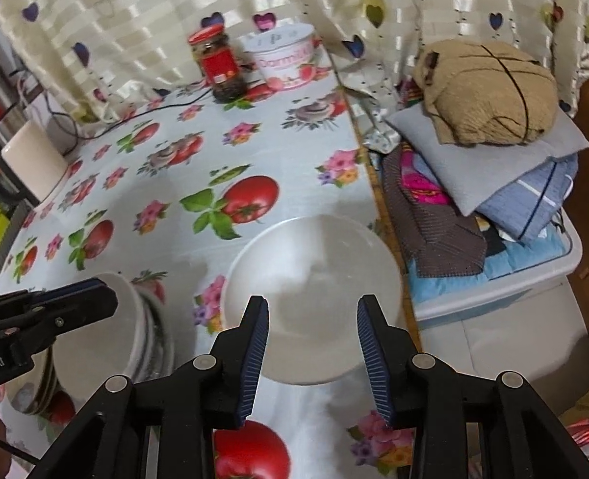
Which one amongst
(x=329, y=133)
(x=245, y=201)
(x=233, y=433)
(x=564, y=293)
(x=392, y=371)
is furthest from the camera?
(x=564, y=293)

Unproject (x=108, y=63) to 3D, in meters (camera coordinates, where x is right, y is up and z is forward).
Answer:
(-0.394, 0.358, 0.461)

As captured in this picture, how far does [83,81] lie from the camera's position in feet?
1.693

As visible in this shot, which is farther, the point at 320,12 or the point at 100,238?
the point at 320,12

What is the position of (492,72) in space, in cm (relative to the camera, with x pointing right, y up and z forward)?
(33.4, 28.2, 37.3)

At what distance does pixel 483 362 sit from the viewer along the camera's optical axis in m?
0.697

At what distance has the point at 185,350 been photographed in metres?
0.240

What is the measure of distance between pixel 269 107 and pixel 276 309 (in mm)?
332

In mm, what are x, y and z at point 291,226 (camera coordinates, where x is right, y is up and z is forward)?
(-2, 9, 207)

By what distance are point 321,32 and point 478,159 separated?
365 mm

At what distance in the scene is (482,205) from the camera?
0.467 meters

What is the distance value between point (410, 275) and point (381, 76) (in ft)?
1.325

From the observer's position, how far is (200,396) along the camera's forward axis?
0.219 ft

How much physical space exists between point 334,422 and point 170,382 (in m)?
0.151

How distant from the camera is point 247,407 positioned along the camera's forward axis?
0.245ft

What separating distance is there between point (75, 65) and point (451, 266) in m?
0.915

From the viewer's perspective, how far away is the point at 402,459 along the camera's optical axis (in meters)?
0.150

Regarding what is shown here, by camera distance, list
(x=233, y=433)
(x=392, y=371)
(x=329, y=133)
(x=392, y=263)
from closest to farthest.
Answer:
(x=392, y=371) < (x=392, y=263) < (x=233, y=433) < (x=329, y=133)

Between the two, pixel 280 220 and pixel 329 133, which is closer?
pixel 280 220

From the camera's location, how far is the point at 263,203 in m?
0.309

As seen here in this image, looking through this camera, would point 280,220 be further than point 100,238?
No

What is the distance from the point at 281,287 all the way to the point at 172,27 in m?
0.568

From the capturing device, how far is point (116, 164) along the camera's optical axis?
48.0cm
